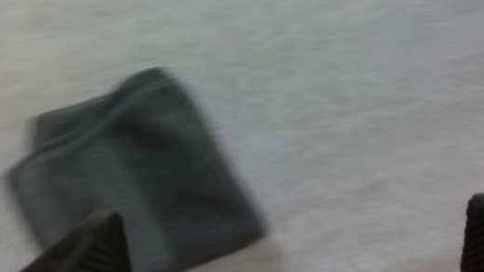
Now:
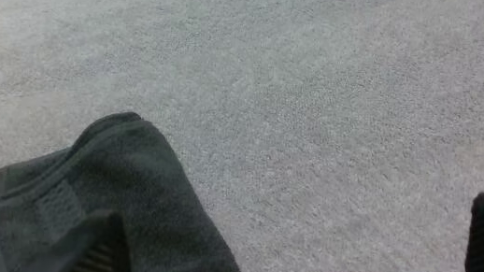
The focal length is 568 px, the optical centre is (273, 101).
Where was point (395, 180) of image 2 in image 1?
[409, 144]
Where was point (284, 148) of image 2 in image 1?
[304, 107]
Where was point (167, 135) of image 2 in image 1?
[193, 87]
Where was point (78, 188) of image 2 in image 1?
[116, 143]
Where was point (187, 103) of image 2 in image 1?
[209, 53]
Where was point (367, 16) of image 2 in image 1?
out of view
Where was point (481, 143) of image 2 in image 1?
out of view
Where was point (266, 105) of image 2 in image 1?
[287, 59]
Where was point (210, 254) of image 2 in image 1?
[243, 217]
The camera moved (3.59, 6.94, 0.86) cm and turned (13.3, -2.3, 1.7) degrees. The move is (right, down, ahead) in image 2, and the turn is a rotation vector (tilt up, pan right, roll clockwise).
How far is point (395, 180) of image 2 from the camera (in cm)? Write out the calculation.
Same point in image 1: (409, 144)
Lens distortion: small
With the camera's turn undone = (409, 144) rotated by (-13.3, 2.3, -1.7) degrees = (444, 278)
Parallax in y = 278 − 180 = 98 px
Pixels from centre = 278 − 101 = 177 px
Depth = (focal length × move down − pixels from centre × move ahead) ÷ parallax = (568 × 6.94 − 177 × 0.86) ÷ 98 = (3941.92 − 152.22) ÷ 98 = 3789.7 ÷ 98 = 38.7 cm
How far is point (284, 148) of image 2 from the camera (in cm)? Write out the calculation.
Same point in image 1: (304, 107)
Lens distortion: small
With the camera's turn undone = (304, 107) rotated by (-13.3, 2.3, -1.7) degrees = (330, 241)
Parallax in y = 241 − 148 = 93 px
Pixels from centre = 241 − 101 = 140 px
Depth = (focal length × move down − pixels from centre × move ahead) ÷ parallax = (568 × 6.94 − 140 × 0.86) ÷ 93 = (3941.92 − 120.4) ÷ 93 = 3821.52 ÷ 93 = 41.1 cm
